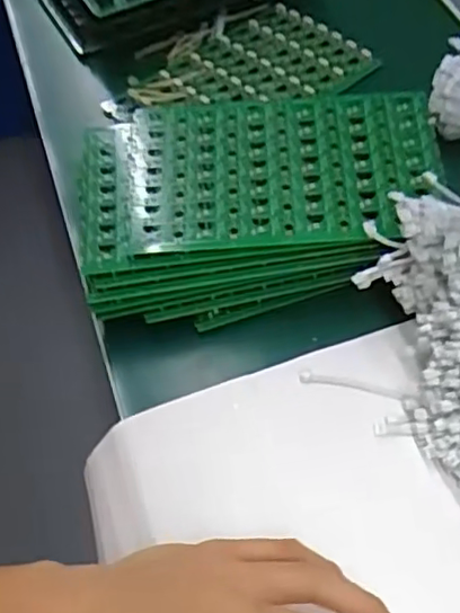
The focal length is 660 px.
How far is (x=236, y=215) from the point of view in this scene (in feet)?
1.317

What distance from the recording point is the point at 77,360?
1.902 meters

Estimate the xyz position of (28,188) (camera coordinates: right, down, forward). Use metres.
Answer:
(-0.456, -0.251, 1.652)

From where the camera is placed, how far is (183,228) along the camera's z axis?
39.9 centimetres

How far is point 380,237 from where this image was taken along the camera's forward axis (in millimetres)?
370

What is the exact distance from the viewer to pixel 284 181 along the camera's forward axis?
0.409m

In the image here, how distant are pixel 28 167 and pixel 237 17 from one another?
1127 mm

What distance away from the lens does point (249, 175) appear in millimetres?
421

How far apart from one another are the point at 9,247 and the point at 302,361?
60.11 inches

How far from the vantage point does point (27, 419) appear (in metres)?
1.943

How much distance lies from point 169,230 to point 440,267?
0.153 meters

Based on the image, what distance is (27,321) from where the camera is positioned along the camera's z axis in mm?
1865

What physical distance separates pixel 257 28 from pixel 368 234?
285 millimetres

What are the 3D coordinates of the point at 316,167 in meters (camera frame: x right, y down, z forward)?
(0.052, -0.078, 0.415)

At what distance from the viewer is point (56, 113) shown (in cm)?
98.0

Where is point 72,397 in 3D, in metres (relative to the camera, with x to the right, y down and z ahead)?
(-0.451, 0.271, 1.930)

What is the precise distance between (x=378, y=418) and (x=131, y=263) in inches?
6.44
